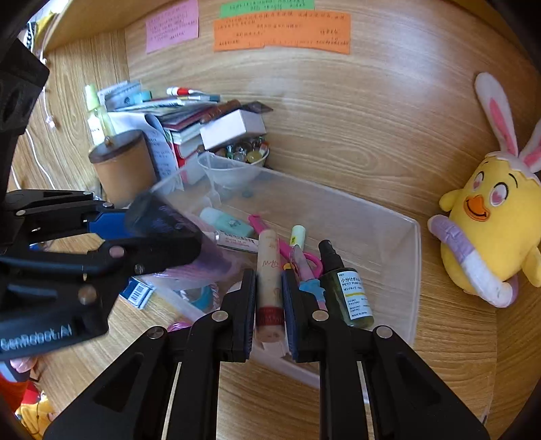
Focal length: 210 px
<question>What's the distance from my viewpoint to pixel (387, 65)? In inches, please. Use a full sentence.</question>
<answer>The distance between the lens and pixel (387, 65) is 6.7 inches.</answer>
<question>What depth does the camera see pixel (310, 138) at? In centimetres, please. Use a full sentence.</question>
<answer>In this image, the depth of pixel (310, 138) is roughly 29.2 centimetres.</answer>
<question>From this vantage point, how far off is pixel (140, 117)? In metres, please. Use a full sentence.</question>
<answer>The distance from the camera to pixel (140, 117) is 0.212 metres.</answer>
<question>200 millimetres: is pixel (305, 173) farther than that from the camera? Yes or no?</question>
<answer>yes</answer>
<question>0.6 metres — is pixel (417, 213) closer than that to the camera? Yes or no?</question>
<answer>yes</answer>
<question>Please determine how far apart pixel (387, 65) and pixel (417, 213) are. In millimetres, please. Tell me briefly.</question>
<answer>Straight-line distance, pixel (387, 65) to pixel (417, 213): 233 millimetres.</answer>
